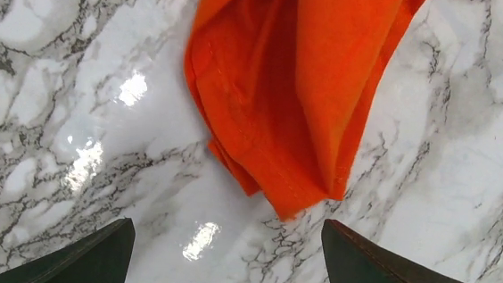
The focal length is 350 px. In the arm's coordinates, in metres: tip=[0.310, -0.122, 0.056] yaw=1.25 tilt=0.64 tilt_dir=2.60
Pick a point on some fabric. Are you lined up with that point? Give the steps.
Fabric: at (278, 112)
Where the gripper would land if lowered vertically: (218, 200)
Offset right in the picture ≈ 0.029 m
Offset up in the picture ≈ 0.046 m
Picture right, in the arm's axes = (cos(yaw), sin(yaw)) = (cos(1.25), sin(1.25)) = (0.315, 0.949)
Picture up, in the arm's axes = (-sin(yaw), cos(yaw)) = (-0.949, 0.315)
Move = offset right · picture right + offset up · picture up = 0.029 · (0.315, 0.949) + 0.046 · (-0.949, 0.315) = (-0.035, 0.042) m
Target = tip + move = (0.310, -0.122) + (-0.035, 0.042) = (0.275, -0.080) m
Length of the move = √((-0.035)² + 0.042²) = 0.055 m
Lined up (within 0.02 m)? 0.055 ≥ 0.02, so no
